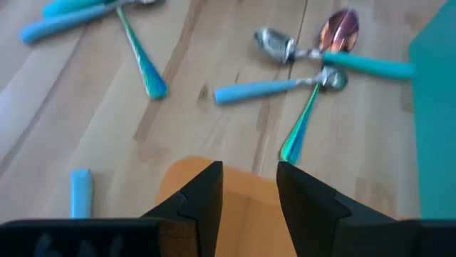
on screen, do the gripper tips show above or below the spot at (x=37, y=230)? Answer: Above
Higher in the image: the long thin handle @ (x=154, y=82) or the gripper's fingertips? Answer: The long thin handle @ (x=154, y=82)
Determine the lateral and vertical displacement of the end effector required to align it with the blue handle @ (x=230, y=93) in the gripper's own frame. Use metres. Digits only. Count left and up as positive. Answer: (+0.010, +0.011)
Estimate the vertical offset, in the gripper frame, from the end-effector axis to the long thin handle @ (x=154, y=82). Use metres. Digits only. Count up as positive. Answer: +0.021
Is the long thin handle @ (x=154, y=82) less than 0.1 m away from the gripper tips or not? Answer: Nope
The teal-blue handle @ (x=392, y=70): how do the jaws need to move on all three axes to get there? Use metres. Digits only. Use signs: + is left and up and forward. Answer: (-0.175, +0.031, +0.174)
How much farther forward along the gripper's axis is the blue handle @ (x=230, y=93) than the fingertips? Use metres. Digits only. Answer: 0.134
